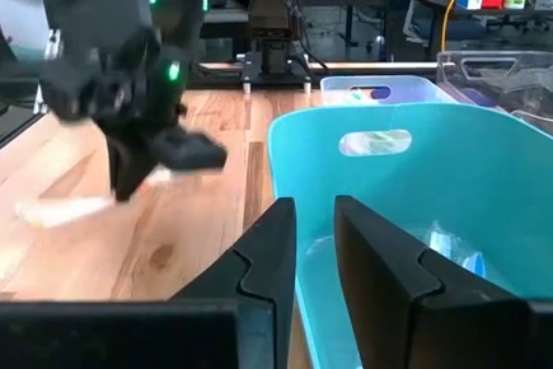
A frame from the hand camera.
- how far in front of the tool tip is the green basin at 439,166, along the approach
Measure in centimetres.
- Something like 21.9 centimetres.
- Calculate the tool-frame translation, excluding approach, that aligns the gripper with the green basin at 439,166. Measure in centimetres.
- It's 12.1 centimetres to the right and 8.6 centimetres down in the gripper's frame.
